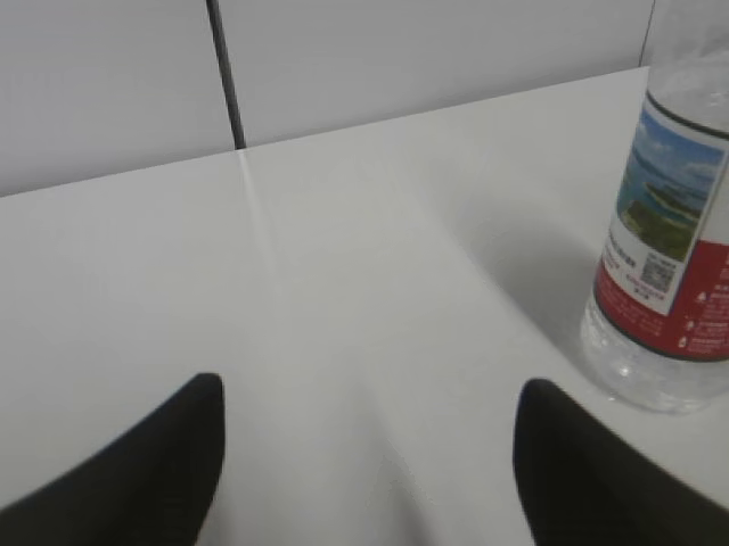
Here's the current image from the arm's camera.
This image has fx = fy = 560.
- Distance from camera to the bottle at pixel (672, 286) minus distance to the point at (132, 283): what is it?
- Approximately -11.4 centimeters.
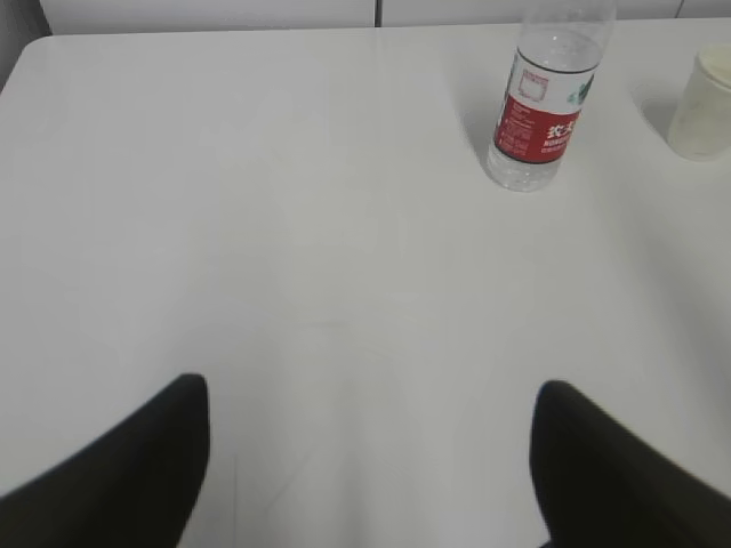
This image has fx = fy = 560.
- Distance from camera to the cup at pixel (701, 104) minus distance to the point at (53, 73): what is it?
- Approximately -9.9 centimeters.
